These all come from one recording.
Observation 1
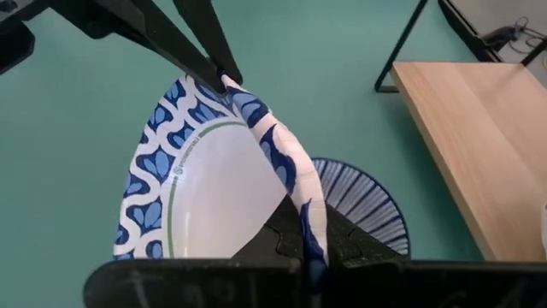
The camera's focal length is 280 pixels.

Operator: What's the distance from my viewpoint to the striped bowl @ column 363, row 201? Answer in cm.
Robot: 23.4 cm
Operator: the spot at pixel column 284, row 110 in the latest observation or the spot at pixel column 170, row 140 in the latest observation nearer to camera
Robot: The spot at pixel column 170, row 140 in the latest observation
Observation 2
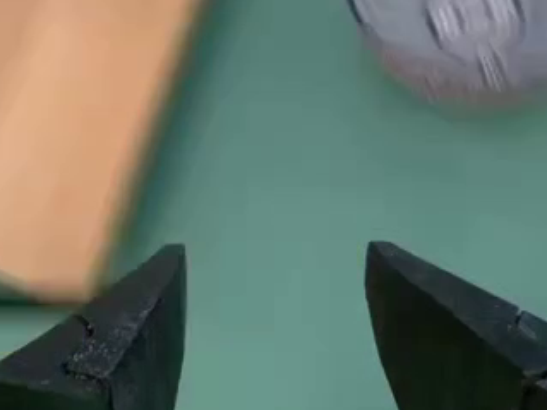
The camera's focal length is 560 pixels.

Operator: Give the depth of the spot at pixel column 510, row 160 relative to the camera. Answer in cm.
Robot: 28.6 cm
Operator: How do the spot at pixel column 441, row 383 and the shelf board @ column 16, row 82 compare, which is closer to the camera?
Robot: The spot at pixel column 441, row 383
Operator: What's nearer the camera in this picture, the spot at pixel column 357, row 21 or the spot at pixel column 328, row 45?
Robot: The spot at pixel column 357, row 21
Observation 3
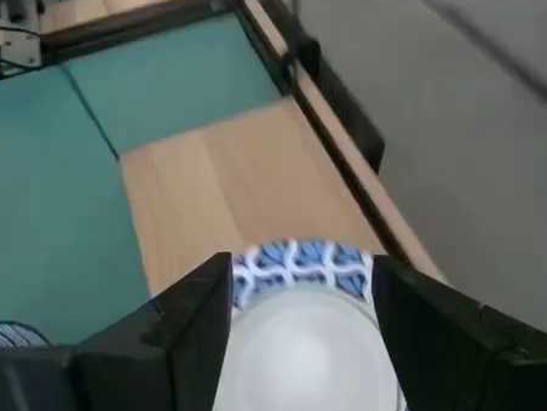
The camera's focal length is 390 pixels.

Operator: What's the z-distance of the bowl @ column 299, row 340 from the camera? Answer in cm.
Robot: 26.8 cm
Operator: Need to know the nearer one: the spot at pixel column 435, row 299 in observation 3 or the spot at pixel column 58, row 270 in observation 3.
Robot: The spot at pixel column 435, row 299 in observation 3
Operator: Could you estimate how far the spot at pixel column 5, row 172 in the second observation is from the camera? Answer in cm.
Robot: 28.5 cm
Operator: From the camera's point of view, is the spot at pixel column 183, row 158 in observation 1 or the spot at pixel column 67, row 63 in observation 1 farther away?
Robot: The spot at pixel column 67, row 63 in observation 1
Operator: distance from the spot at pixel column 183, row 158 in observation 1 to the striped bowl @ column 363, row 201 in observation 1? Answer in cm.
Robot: 14.9 cm
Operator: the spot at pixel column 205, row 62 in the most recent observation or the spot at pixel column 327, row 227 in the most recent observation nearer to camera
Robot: The spot at pixel column 327, row 227 in the most recent observation
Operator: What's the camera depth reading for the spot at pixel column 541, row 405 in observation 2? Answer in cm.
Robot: 6.1 cm
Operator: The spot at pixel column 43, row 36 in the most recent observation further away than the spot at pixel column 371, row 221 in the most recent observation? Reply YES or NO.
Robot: YES
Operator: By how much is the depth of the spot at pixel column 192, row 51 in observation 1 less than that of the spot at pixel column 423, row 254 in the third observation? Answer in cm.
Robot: 23.6 cm
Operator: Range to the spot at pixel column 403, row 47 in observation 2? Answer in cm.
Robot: 27.4 cm
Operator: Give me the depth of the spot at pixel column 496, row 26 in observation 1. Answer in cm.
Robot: 48.2 cm
